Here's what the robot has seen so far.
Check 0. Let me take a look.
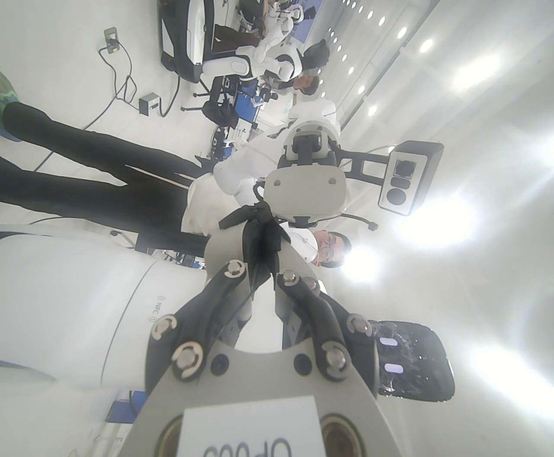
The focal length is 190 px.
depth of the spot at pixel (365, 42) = 500 centimeters
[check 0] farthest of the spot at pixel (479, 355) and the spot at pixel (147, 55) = the spot at pixel (479, 355)
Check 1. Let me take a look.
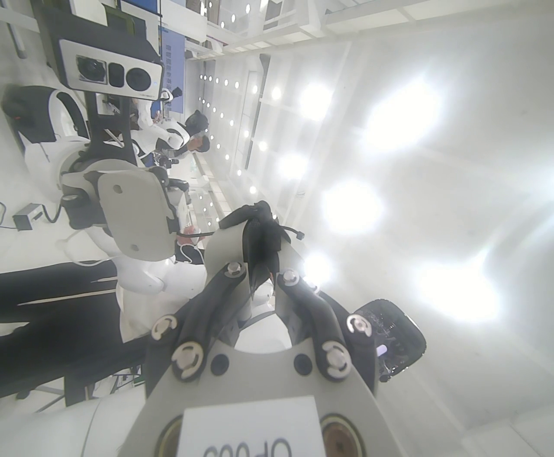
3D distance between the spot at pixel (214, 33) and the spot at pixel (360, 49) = 412 centimeters
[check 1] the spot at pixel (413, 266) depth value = 364 centimeters
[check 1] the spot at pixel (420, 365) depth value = 382 centimeters
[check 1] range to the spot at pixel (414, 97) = 326 centimeters
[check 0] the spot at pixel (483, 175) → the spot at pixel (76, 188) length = 485 centimeters
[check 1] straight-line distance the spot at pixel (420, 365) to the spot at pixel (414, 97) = 500 centimeters
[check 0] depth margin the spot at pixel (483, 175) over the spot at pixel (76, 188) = 238 centimeters
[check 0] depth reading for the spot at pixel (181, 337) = 7 centimeters
